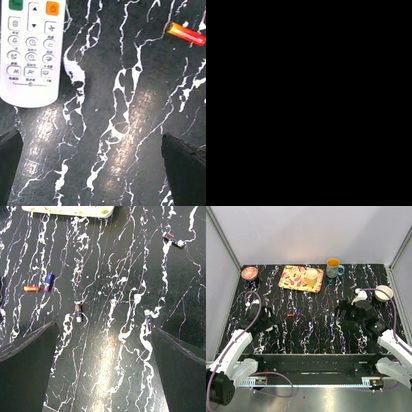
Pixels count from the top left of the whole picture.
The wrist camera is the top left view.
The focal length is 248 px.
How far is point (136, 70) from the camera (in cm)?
24.3
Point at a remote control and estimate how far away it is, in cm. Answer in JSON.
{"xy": [32, 26], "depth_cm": 18.2}
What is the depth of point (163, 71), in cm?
25.3
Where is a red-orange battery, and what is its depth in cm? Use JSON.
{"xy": [186, 34], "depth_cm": 23.8}
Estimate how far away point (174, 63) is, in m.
0.254
